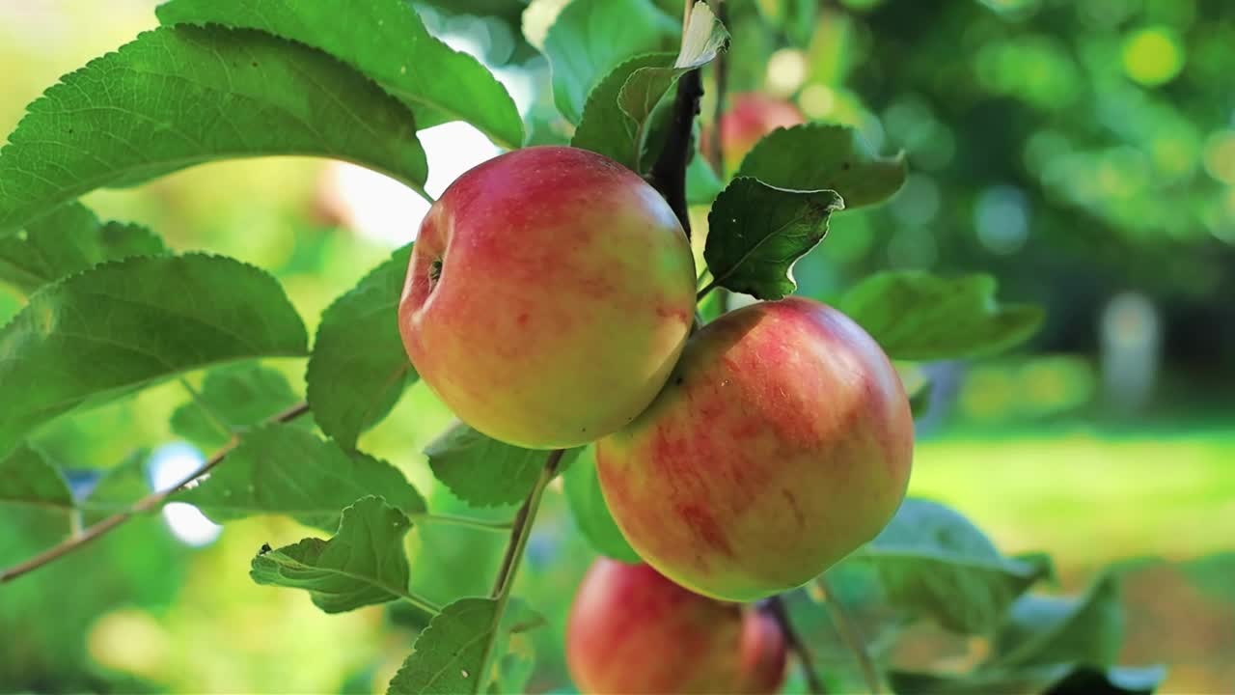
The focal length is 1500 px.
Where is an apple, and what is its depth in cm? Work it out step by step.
Pixel: (762, 453)
Edge pixels: (639, 554), (881, 351)
Apparent size = sqrt((881 - 639)^2 + (554 - 351)^2) = 316 px
Physical size: about 7.2 cm
Depth = focal length * physical size / apparent size = 1500 * 7.2 / 316 = 34.2 cm
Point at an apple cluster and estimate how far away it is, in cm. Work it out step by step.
Pixel: (655, 407)
Edge pixels: (466, 174), (799, 585)
Apparent size = sqrt((799 - 466)^2 + (585 - 174)^2) = 529 px
Physical size: about 12.0 cm
Depth = focal length * physical size / apparent size = 1500 * 12.0 / 529 = 34.0 cm
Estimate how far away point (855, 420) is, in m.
0.346
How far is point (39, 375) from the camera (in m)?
0.384
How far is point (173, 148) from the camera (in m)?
0.369
